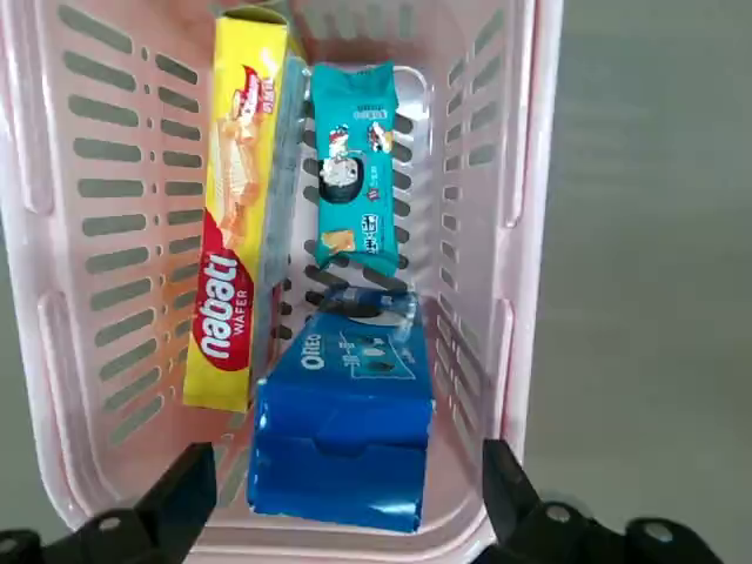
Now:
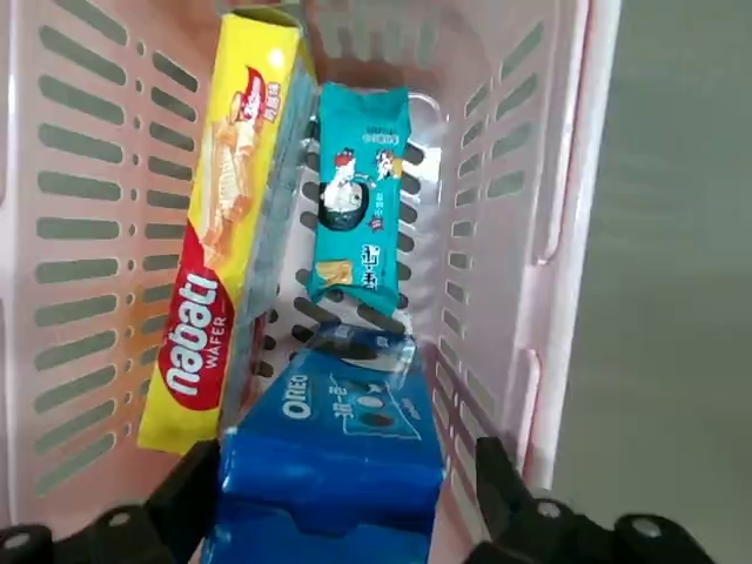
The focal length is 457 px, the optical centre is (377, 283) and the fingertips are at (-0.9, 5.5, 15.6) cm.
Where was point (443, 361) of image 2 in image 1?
[442, 313]
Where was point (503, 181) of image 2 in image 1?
[479, 152]
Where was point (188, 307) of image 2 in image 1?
[213, 284]
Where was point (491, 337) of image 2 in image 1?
[477, 290]
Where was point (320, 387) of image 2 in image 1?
[331, 343]
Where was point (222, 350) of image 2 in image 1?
[247, 318]
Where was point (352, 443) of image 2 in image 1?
[359, 385]
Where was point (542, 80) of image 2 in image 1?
[503, 64]
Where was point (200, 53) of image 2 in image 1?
[196, 45]
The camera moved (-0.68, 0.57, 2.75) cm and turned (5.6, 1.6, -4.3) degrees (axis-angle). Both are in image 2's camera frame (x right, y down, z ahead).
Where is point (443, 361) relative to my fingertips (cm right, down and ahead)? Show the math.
Same point in image 1: (442, 313)
Lens distortion: small
Corrected for the turn = (442, 313) rotated by (-5.6, -1.6, 4.3) degrees = (426, 362)
Parallax in x = 426 - 443 = -17 px
Pixels from centre = 426 - 377 = 49 px
Depth = (focal length * move right - pixels from centre * move ahead) / parallax = (457 * (-0.68) - 49 * 2.75) / (-17) = (-310.76 - 134.75) / (-17) = -445.51 / (-17) = 26.2 cm
Right of the camera = (x - centre x) * depth / focal length = (443 - 377) * 26.2 / 457 = 3.8 cm
Down from the camera = (y - centre y) * depth / focal length = (361 - 283) * 26.2 / 457 = 4.5 cm
From the fingertips = (right, down, depth) - fingertips = (3.8, 4.5, 26.2) - (-0.9, 5.5, 15.6) = (4.7, -1.0, 10.6) cm
If I closed now, would that point be between the fingertips? no
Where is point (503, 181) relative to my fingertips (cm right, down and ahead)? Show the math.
Same point in image 1: (479, 152)
Lens distortion: small
Corrected for the turn = (479, 152) rotated by (-5.6, -1.6, 4.3) degrees = (471, 207)
Parallax in x = 471 - 503 = -32 px
Pixels from centre = 471 - 377 = 94 px
Depth = (focal length * move right - pixels from centre * move ahead) / parallax = (457 * (-0.68) - 94 * 2.75) / (-32) = (-310.76 - 258.5) / (-32) = -569.26 / (-32) = 17.8 cm
Right of the camera = (x - centre x) * depth / focal length = (503 - 377) * 17.8 / 457 = 4.9 cm
Down from the camera = (y - centre y) * depth / focal length = (181 - 283) * 17.8 / 457 = -4.0 cm
From the fingertips = (right, down, depth) - fingertips = (4.9, -4.0, 17.8) - (-0.9, 5.5, 15.6) = (5.8, -9.5, 2.2) cm
If I closed now, would that point be between the fingertips? no
